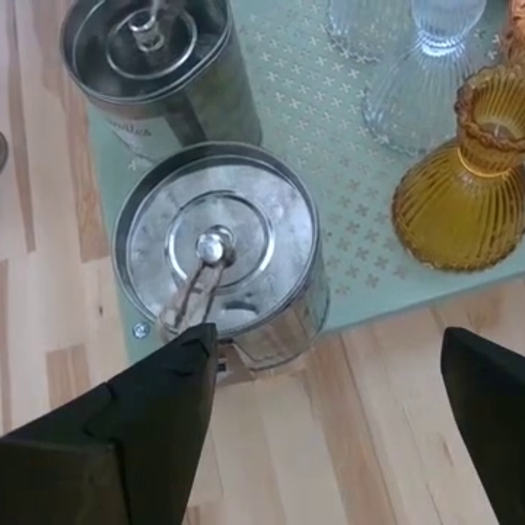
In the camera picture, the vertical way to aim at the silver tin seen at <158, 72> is up.
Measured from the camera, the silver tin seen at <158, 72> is 191 millimeters away.
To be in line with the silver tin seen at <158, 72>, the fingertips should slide 62 millimeters to the left.
